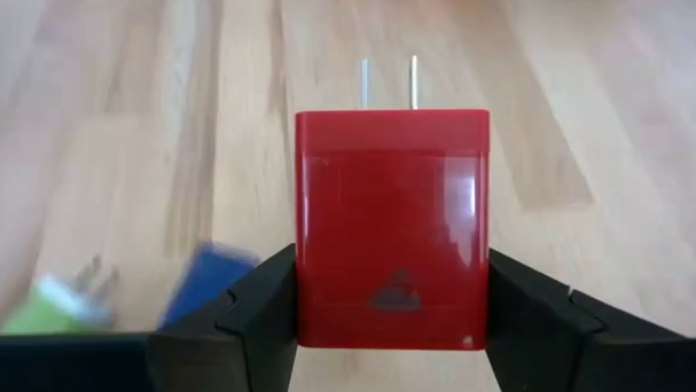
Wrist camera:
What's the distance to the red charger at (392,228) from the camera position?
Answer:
Estimated at 0.082 m.
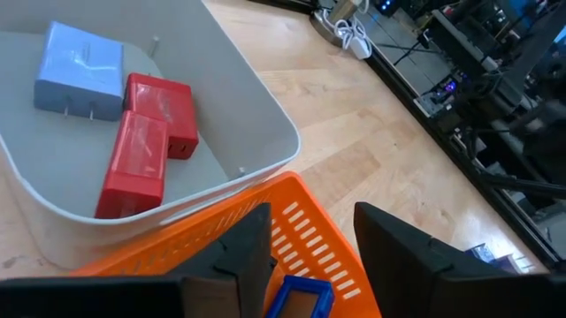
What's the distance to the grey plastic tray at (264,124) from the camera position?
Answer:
Estimated at 0.203 m.
